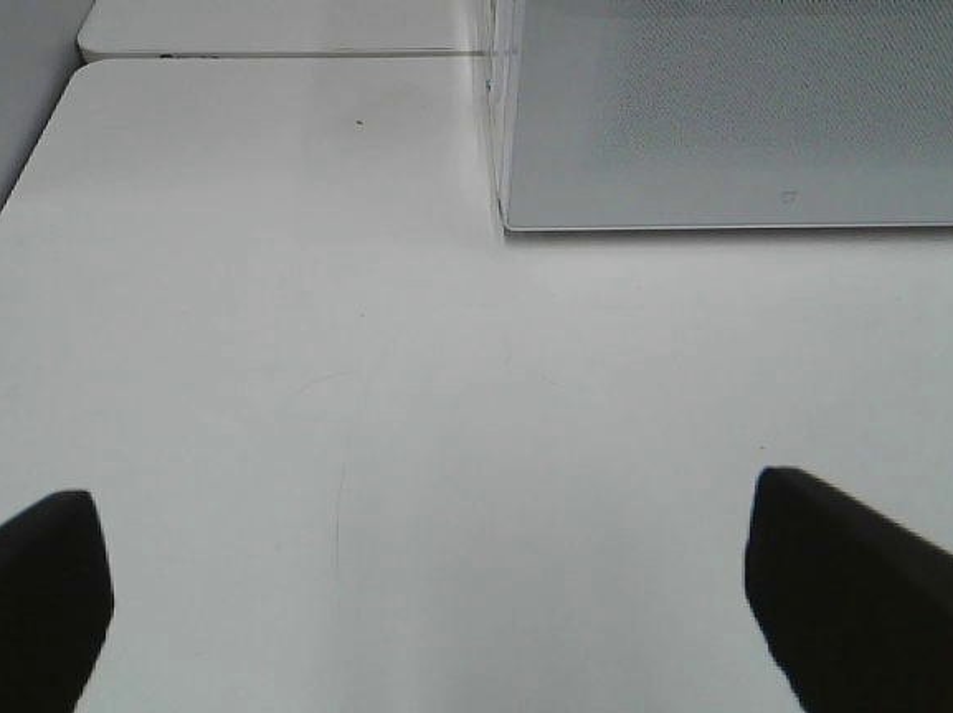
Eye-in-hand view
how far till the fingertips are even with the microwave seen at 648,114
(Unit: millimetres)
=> 387 mm
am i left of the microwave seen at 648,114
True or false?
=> true
